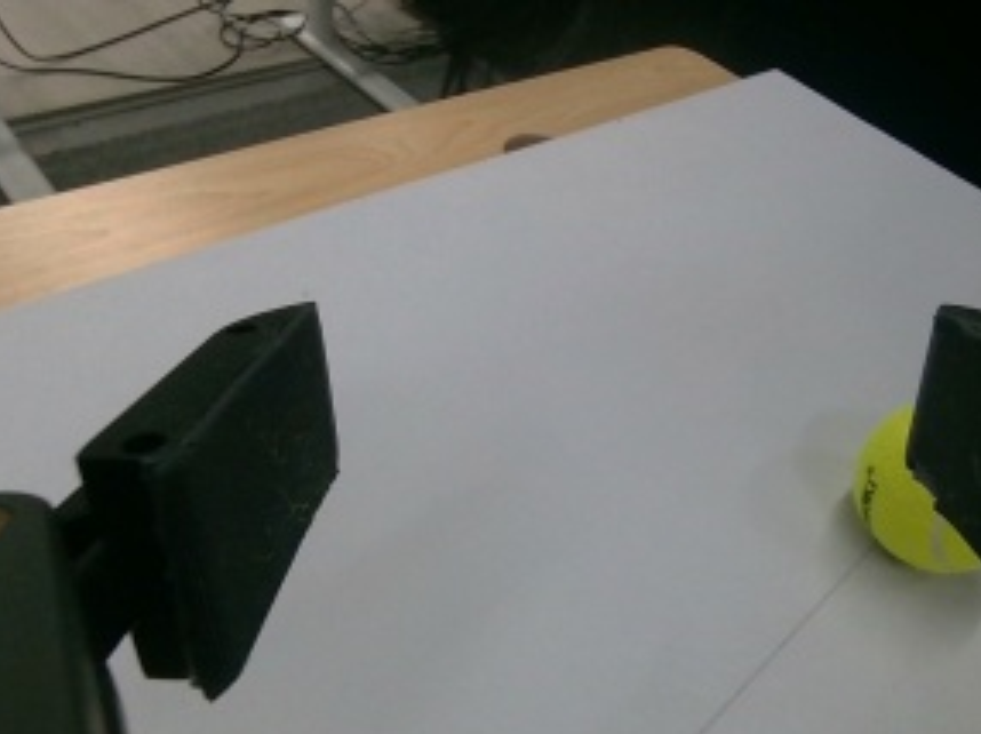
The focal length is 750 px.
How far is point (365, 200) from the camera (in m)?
0.400
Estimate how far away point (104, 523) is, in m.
0.069
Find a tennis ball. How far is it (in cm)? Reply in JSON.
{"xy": [917, 536], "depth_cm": 27.0}
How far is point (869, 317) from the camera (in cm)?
41.3
